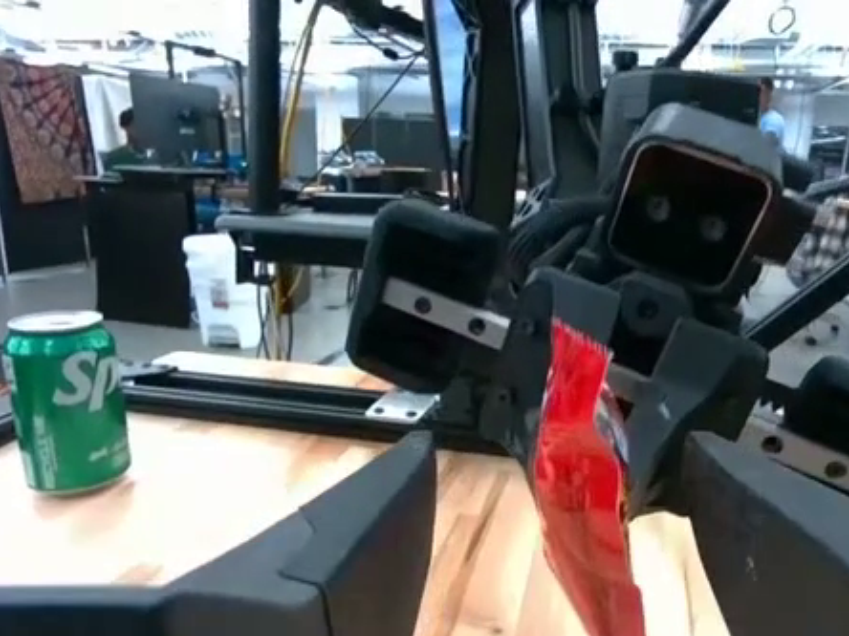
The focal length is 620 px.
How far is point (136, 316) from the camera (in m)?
3.858
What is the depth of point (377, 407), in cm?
56.2
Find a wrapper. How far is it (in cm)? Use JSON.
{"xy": [580, 465], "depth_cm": 10.2}
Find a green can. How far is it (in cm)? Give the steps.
Pixel: (62, 361)
Endpoints: (51, 311), (81, 490)
Span in pixels = √((81 − 51)² + (490 − 311)²) = 181 px
Actual span ≈ 12.6 cm
Depth = focal length × actual span / span in pixels = 620 × 12.6 / 181 = 43.2 cm
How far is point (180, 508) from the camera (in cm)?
42.5
